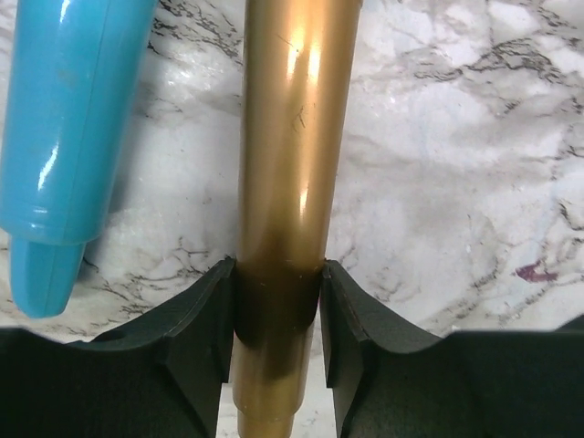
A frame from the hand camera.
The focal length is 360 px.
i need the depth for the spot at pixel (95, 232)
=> Approximately 12 centimeters
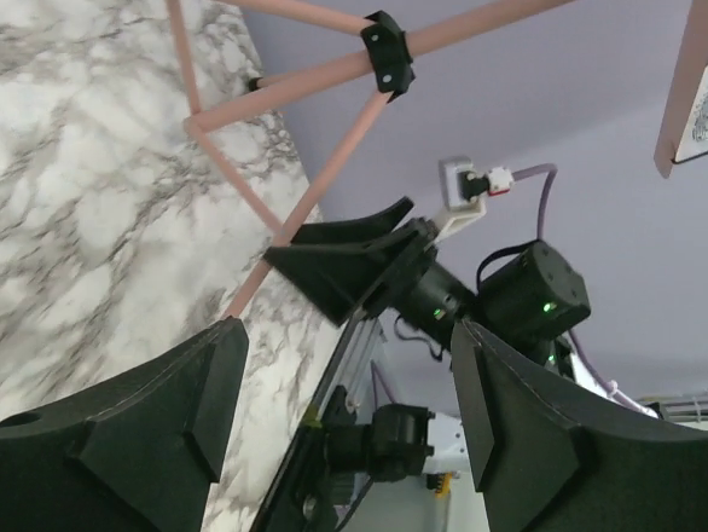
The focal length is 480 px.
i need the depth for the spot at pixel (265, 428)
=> Approximately 54 centimeters
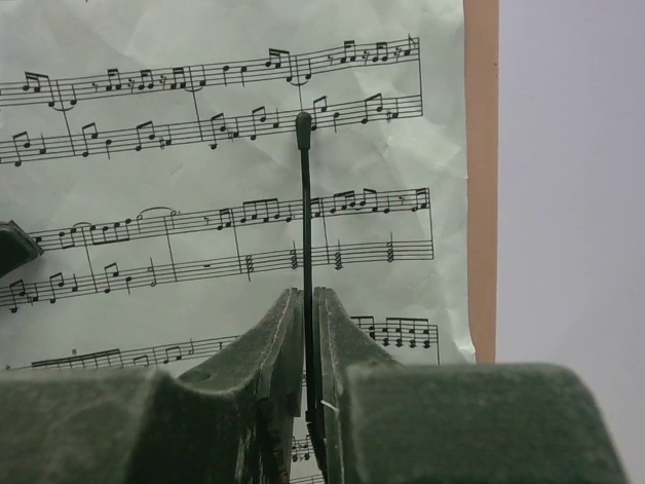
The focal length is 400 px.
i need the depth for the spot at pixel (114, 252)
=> Approximately 16 centimeters
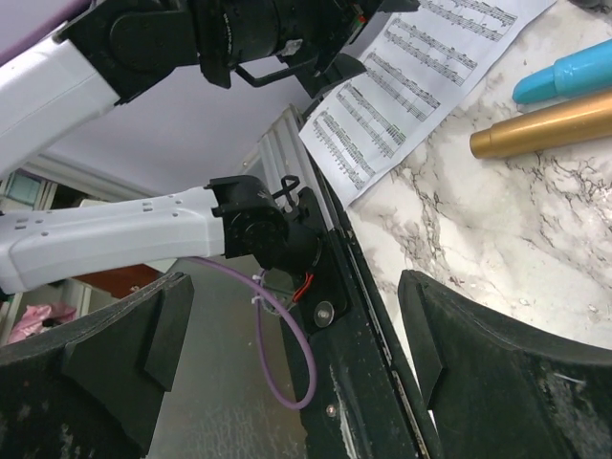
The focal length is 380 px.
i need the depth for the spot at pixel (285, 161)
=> Approximately 60 centimeters
